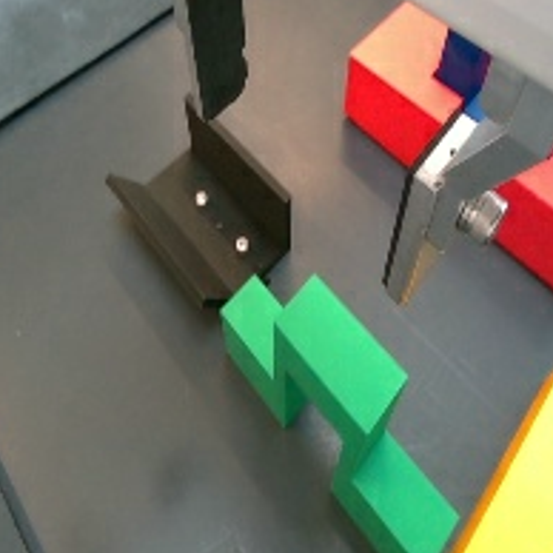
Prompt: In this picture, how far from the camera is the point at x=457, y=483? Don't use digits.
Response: Eleven inches.

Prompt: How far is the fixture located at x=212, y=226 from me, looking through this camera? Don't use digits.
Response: Fourteen inches.

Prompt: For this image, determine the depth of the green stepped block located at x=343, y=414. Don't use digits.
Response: Eight inches.

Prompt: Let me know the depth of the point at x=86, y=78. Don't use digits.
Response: Eighteen inches.

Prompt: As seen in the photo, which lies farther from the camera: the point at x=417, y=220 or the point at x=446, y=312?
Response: The point at x=446, y=312.

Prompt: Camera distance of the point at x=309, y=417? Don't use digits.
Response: Twelve inches.

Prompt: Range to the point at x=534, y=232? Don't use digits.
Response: Thirteen inches.

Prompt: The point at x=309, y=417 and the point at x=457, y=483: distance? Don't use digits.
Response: Four inches.

